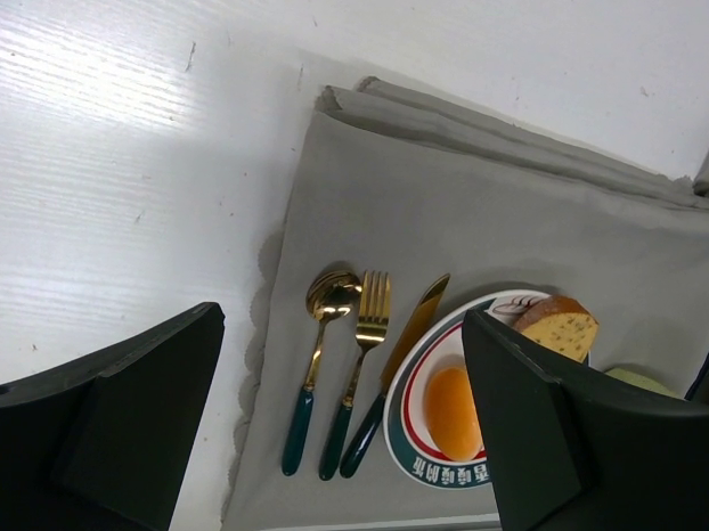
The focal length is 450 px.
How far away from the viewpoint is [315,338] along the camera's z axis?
1.096 feet

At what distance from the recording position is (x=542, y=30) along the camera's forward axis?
31.1 cm

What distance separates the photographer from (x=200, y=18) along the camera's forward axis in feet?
0.826

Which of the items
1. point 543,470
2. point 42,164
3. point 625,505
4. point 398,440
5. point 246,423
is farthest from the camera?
point 398,440

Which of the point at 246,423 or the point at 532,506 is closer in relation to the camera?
the point at 532,506

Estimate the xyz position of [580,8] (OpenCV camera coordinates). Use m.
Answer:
(0.161, -0.183, 0.314)

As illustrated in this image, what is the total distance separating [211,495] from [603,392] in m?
0.368

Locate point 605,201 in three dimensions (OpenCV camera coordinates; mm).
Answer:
(187, -48, 330)

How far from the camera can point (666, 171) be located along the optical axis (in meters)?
0.386

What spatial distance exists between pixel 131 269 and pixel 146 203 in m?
0.045

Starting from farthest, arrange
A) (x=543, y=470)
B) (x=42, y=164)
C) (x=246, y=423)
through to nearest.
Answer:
(x=246, y=423) → (x=42, y=164) → (x=543, y=470)

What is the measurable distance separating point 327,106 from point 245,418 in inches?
9.25

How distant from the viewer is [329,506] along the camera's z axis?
395mm

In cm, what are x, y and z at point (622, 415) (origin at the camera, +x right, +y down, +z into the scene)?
(3.8, 2.1, 6.3)

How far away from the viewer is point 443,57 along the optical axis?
0.978 ft

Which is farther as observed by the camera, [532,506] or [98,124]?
[98,124]

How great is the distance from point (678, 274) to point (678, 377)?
0.130 metres

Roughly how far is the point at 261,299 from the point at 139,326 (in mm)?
83

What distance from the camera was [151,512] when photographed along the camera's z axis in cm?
10.0

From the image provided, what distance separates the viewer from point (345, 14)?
272 mm

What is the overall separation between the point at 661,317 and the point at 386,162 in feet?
1.126

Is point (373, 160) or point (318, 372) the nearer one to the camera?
point (373, 160)

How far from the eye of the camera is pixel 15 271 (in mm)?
269
